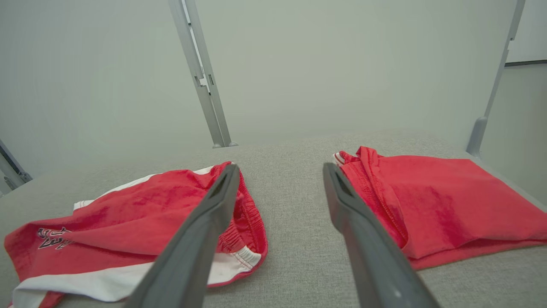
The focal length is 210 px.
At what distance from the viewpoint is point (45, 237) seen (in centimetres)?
25.1

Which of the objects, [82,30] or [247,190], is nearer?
[247,190]

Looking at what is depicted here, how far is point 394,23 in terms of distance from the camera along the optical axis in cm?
62.3

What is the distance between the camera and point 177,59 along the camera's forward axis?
0.714m

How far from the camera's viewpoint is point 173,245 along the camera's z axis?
0.065 meters

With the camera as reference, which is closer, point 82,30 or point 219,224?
point 219,224

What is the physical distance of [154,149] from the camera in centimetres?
88.6

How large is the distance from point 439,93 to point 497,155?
15.87 inches

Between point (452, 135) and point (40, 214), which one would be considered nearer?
point (40, 214)

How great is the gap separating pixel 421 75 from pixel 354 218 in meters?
0.818

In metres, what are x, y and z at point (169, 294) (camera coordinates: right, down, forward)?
(-0.026, 0.036, 0.053)

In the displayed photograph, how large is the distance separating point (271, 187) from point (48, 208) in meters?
0.429

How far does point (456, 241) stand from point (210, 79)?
0.752 metres

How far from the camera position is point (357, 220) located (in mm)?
75

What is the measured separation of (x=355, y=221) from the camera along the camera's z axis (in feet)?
0.247

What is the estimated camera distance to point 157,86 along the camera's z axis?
760 mm

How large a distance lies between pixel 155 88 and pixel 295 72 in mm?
512

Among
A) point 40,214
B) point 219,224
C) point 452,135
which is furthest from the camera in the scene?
point 452,135

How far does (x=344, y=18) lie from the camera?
626 mm

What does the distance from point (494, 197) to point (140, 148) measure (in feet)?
3.425

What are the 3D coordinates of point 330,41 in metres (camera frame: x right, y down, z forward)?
(0.179, -0.354, 0.657)

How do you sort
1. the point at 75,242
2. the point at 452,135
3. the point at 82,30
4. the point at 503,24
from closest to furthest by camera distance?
the point at 75,242 < the point at 503,24 < the point at 82,30 < the point at 452,135

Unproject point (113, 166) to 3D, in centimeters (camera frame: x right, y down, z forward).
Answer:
(-38.6, 3.2, 50.4)
